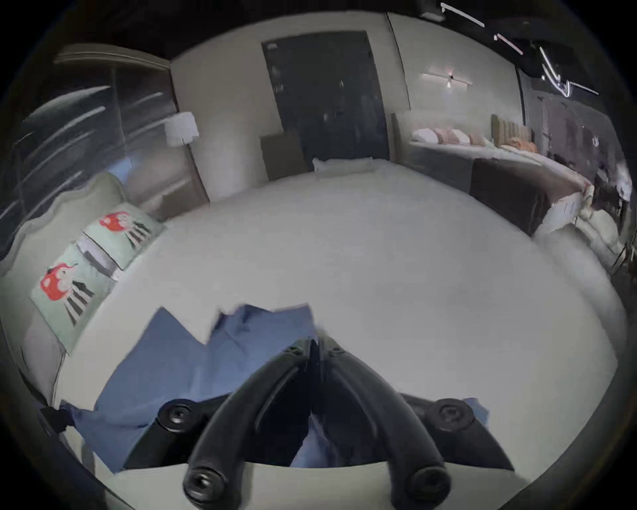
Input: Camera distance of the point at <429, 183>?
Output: 602 millimeters
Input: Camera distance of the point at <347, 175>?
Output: 841 millimeters
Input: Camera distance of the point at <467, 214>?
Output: 384 millimeters
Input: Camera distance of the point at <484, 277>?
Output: 228 millimeters
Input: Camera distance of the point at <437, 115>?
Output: 1897 millimeters
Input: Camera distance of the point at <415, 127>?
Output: 1984 millimeters
